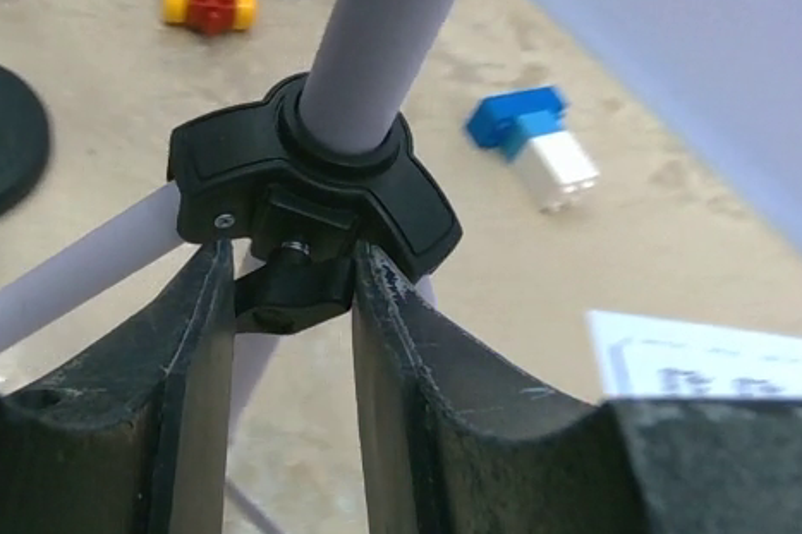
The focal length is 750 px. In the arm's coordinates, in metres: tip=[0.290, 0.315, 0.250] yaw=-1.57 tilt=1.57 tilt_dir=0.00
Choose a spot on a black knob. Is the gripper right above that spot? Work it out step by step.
Black knob: pixel (297, 294)
Going straight down, the gripper lands at: (291, 301)
Gap right in the image ~ 0.000 m
Gap up in the image ~ -0.003 m
Image right, in the arm's axes = (cos(yaw), sin(yaw)) = (cos(-1.57), sin(-1.57)) = (0.001, -1.000)
Image up, in the arm's axes = (-sin(yaw), cos(yaw)) = (1.000, 0.001)
Move = gap right * image right + gap up * image up = 0.000 * (0.001, -1.000) + (-0.003) * (1.000, 0.001) = (-0.003, 0.000) m
Goal = tip + move = (0.290, 0.315) + (-0.003, 0.000) = (0.287, 0.315) m
Distance to move = sqrt((-0.003)**2 + 0.000**2) = 0.003 m
Lined up (within 0.02 m)? 0.003 < 0.02, so yes
